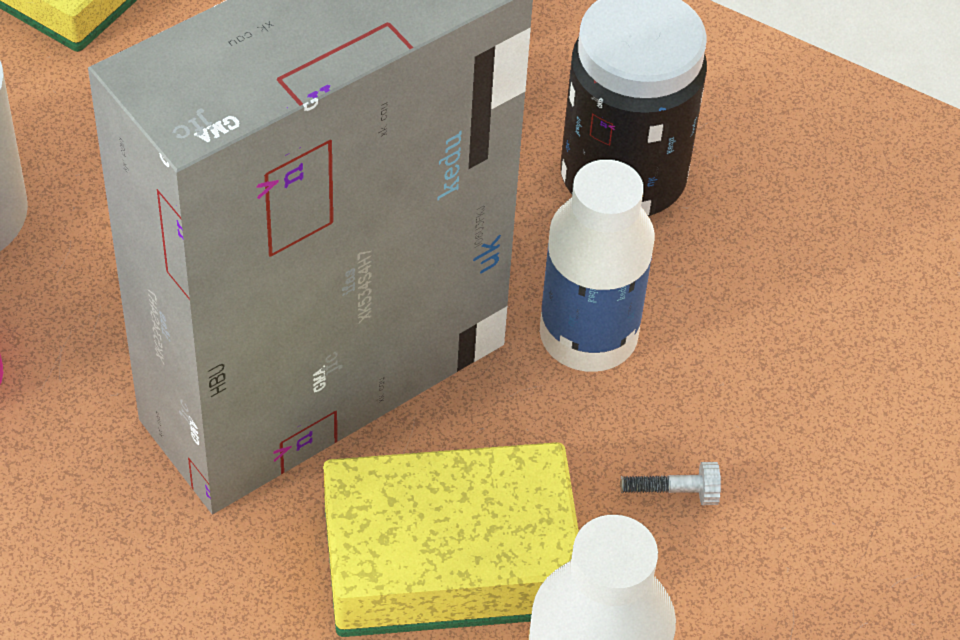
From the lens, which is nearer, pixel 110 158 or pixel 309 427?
pixel 110 158

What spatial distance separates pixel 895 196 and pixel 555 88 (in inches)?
7.02

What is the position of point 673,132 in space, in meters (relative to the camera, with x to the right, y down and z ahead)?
(0.089, -0.087, 1.059)

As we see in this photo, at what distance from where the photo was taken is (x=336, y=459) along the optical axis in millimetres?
981

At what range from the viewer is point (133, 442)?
1.024m

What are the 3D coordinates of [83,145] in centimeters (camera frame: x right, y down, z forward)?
(-19.5, -8.6, 112.4)

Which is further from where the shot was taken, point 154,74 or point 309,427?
point 309,427

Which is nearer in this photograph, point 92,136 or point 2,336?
point 2,336

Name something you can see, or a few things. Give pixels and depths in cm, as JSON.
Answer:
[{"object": "jar", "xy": [636, 94], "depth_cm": 103.5}, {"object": "bolt", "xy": [679, 483], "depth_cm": 100.7}]

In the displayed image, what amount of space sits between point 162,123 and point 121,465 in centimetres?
23.8

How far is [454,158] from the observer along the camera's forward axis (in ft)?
3.027

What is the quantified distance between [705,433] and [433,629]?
160 millimetres

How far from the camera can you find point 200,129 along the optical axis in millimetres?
825

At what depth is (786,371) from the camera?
1.061 meters

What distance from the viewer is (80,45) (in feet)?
3.793

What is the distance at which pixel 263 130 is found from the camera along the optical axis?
82.8cm

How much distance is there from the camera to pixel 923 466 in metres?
1.033

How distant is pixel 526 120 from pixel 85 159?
0.717ft
